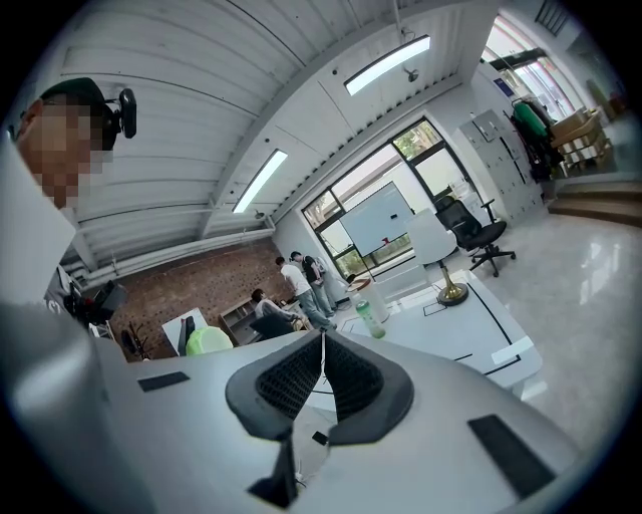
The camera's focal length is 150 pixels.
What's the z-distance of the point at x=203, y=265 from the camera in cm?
236
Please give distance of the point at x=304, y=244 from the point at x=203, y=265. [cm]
227
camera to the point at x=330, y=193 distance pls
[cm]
335
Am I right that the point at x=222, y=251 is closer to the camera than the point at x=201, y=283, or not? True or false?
False
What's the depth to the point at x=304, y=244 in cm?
373
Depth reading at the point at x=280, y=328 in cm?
187
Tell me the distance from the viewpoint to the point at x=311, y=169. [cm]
282
